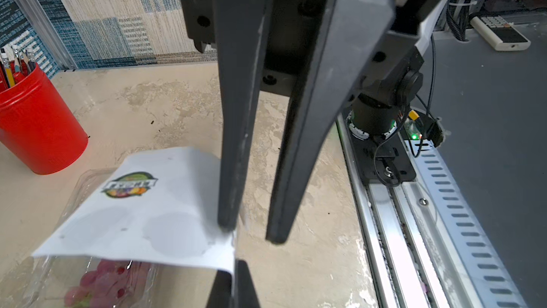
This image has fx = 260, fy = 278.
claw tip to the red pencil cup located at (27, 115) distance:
431 millimetres.
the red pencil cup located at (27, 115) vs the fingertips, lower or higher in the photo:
Higher.
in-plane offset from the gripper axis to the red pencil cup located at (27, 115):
313 millimetres left, then 67 millimetres down.
